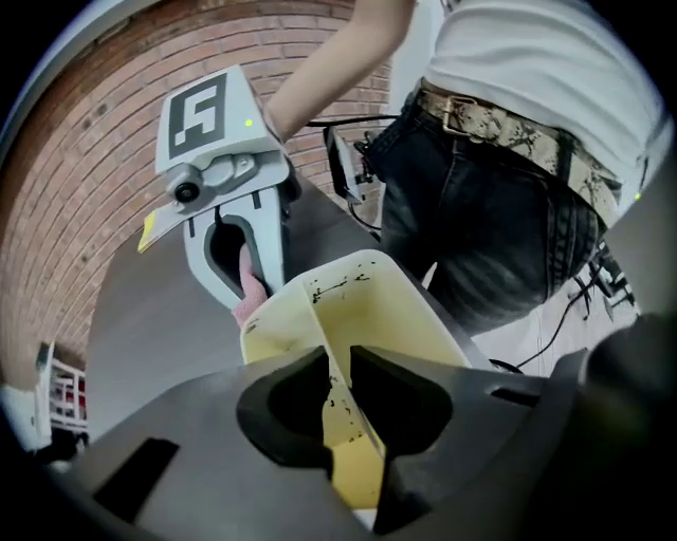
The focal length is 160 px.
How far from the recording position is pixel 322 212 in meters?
0.31

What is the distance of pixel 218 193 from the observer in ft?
0.33

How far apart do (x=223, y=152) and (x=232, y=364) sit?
0.708 ft

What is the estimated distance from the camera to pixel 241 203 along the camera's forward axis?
10.7 cm

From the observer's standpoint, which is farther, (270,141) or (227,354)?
(227,354)

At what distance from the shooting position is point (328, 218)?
300mm

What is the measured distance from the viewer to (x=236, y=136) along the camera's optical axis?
0.243ft

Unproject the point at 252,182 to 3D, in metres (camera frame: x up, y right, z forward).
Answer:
(0.065, -0.066, 0.104)

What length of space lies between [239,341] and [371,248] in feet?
0.76

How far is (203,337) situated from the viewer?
0.17 metres

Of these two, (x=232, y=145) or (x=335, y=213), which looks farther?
(x=335, y=213)

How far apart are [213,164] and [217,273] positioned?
84mm

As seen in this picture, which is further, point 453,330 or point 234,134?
point 453,330

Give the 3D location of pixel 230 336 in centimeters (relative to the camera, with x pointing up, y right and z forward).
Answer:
(-9.0, -14.3, 17.4)

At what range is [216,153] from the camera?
0.08 m

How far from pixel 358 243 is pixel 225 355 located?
249 mm

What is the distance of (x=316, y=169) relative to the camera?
0.64 m
